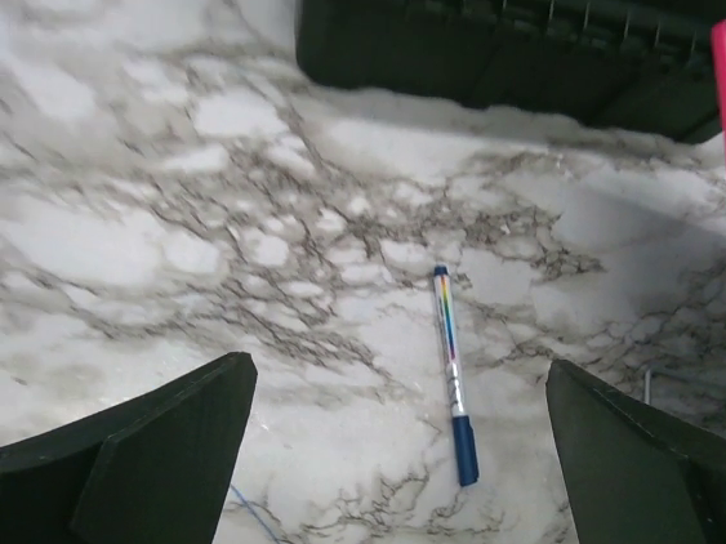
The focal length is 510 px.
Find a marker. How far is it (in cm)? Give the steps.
Position in the image: (462, 431)
Opposite edges: (442, 265), (469, 484)
Span in the image = sqrt((469 - 442)**2 + (484 - 265)**2) = 221 px
True span ~ 14.3 cm
Depth = focal length * true span / span in the image = 510 * 14.3 / 221 = 33.0 cm
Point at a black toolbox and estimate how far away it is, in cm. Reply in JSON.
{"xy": [623, 61], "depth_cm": 33.2}
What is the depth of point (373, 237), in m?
0.340
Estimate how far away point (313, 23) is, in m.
0.308
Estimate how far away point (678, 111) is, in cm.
42.5
